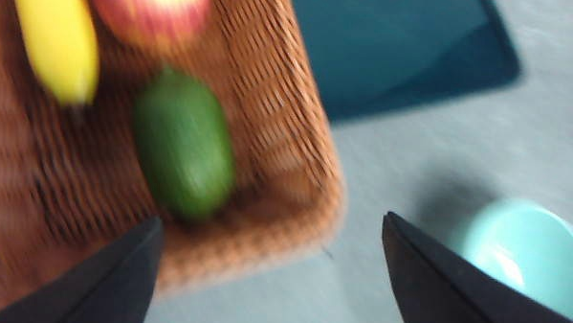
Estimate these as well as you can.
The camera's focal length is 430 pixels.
Input: Cropping away the half of the image with the avocado, which half would be kept, left or right?
(1) left (2) right
Output: 2
Input: If the flat black tray near 391,26 were pushed a little toward the right edge of the frame, would it get farther from the centre?
(1) no (2) yes
Output: 2
Input: If the avocado switched sides relative to the gripper, would it end up on the camera's right?
(1) yes (2) no
Output: 1
